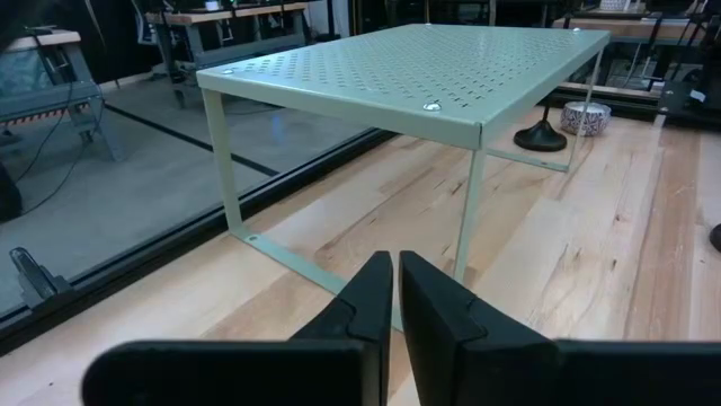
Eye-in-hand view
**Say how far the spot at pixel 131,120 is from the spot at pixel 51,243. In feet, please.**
Best guess: 7.2 feet.

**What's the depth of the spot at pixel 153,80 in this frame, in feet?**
Approximately 16.1 feet.

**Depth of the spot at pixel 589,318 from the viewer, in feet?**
The depth is 0.8 feet.

